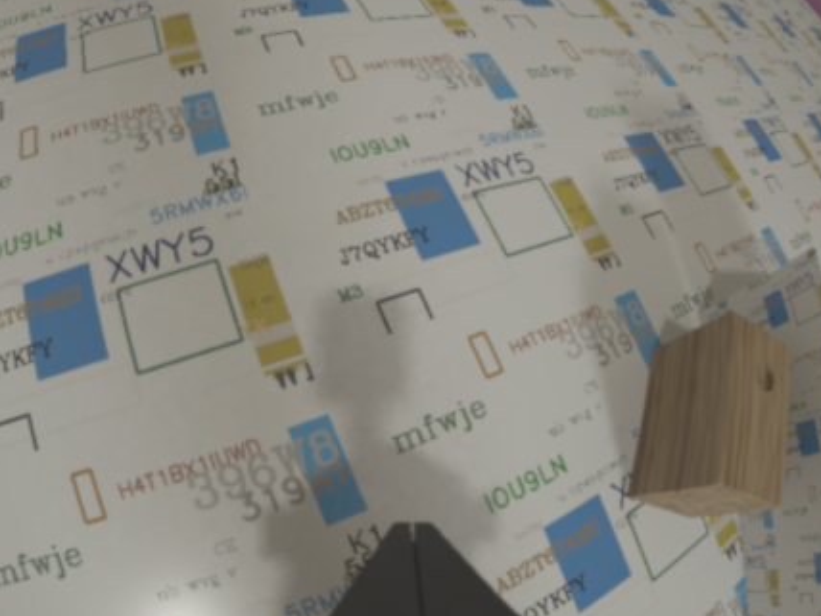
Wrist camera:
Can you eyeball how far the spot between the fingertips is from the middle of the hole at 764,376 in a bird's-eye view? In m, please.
0.181

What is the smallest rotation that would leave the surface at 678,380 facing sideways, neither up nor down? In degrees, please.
0

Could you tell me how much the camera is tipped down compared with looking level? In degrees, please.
63

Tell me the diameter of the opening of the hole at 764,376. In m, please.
0.014

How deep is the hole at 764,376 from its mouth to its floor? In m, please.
0.004

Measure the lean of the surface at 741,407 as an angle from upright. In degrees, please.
90

